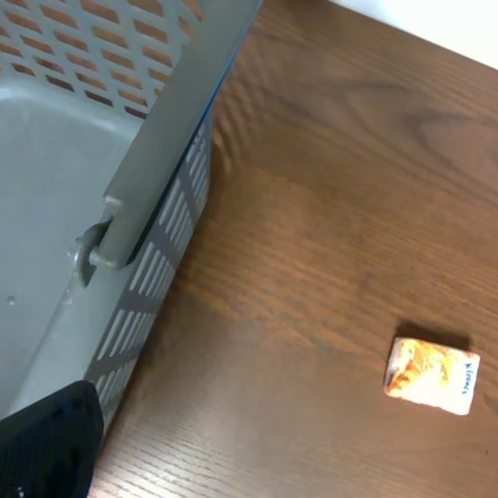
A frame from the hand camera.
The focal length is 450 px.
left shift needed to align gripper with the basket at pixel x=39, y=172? yes
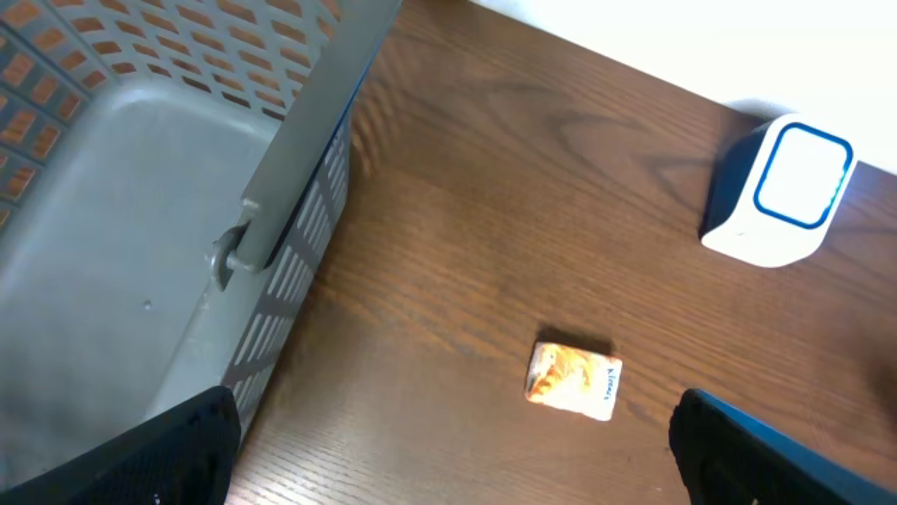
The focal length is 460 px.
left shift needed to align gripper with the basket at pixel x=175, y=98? yes
